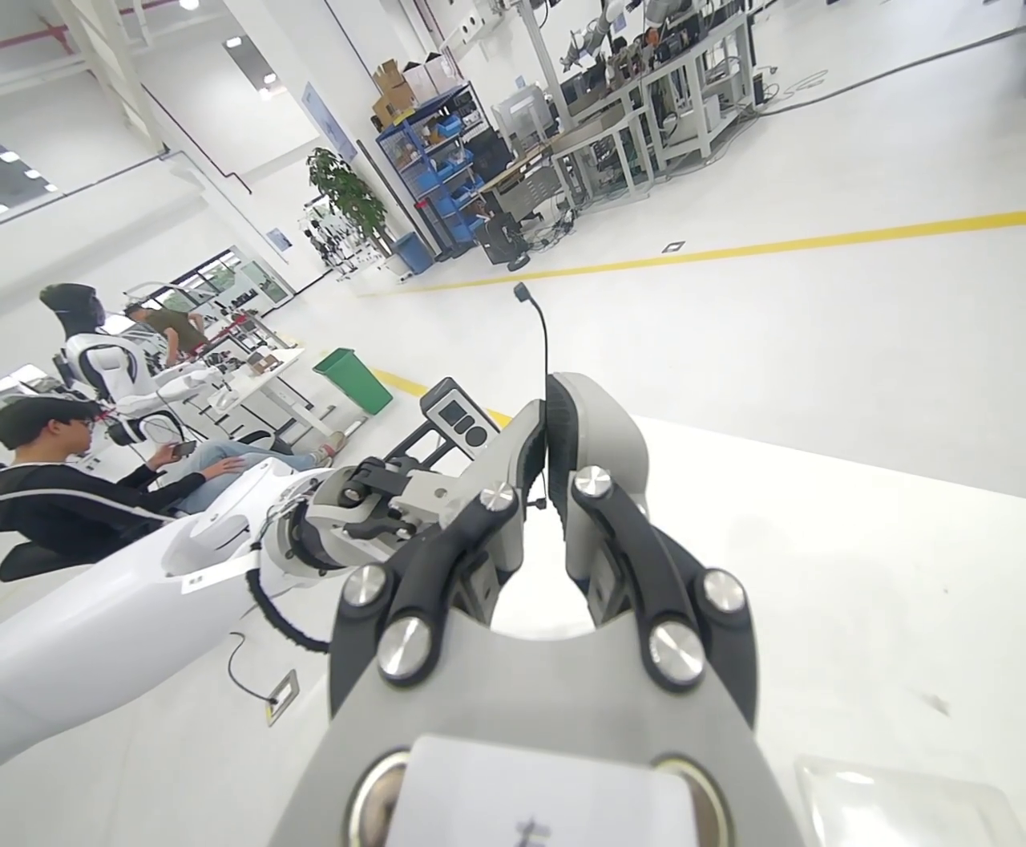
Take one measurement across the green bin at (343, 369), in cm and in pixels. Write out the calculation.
True size ≈ 49.0 cm
Opposite edges: (328, 355), (381, 408)
Apparent size = √((381 - 328)² + (408 - 355)²) = 75 px
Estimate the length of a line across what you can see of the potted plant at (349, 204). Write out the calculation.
True size ≈ 52.0 cm
Opposite edges: (339, 214), (368, 187)
Apparent size = √((368 - 339)² + (214 - 187)²) = 40 px
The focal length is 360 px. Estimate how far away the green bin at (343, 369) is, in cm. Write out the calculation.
Distance from the camera = focal length × true size / apparent size = 360 × 49.0 / 75 = 235.2 cm
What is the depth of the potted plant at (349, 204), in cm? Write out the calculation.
Distance from the camera = focal length × true size / apparent size = 360 × 52.0 / 40 = 468.0 cm
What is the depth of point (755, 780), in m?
0.048
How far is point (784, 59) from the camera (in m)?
3.912
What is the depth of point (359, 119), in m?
4.055
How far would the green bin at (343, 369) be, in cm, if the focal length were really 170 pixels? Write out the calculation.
Distance from the camera = focal length × true size / apparent size = 170 × 49.0 / 75 = 111.1 cm
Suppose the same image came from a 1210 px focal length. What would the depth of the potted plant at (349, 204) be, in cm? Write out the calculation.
Distance from the camera = focal length × true size / apparent size = 1210 × 52.0 / 40 = 1573.0 cm
